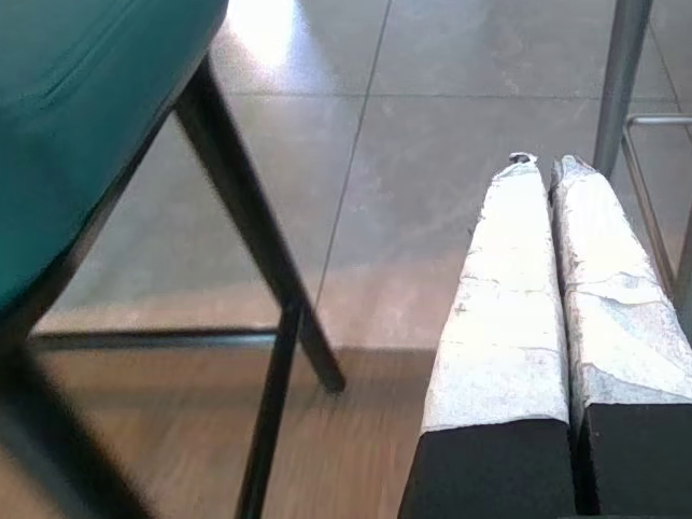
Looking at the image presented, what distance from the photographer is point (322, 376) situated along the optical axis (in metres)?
0.865

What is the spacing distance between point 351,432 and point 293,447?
69 mm

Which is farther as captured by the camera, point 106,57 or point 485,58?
point 485,58

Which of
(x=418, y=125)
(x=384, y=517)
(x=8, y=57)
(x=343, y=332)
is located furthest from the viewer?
(x=418, y=125)

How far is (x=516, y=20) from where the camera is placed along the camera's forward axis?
5.031 ft

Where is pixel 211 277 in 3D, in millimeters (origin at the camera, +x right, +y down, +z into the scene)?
(-188, 24, 1072)

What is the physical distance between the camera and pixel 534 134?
123.2 cm

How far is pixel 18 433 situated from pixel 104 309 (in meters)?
0.718

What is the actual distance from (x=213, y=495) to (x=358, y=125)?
0.718 metres

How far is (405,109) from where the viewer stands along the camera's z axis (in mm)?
1326

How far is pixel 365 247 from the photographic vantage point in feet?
3.537

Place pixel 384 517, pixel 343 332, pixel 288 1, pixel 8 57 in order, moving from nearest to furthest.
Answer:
pixel 8 57
pixel 384 517
pixel 343 332
pixel 288 1

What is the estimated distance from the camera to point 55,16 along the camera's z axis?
316mm

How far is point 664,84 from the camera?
1.302 m

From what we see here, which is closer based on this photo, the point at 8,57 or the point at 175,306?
the point at 8,57

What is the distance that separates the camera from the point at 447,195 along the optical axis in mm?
1139

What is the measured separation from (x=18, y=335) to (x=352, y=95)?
1.126 m

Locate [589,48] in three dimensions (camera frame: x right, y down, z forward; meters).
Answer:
(0.528, -0.460, 1.423)

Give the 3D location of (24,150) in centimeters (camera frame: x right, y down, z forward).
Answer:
(-11.3, -4.0, 27.5)

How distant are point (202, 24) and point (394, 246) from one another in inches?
26.64

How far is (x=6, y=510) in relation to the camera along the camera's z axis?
0.864m

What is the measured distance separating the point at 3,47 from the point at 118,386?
2.372 feet

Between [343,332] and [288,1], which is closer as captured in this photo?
[343,332]
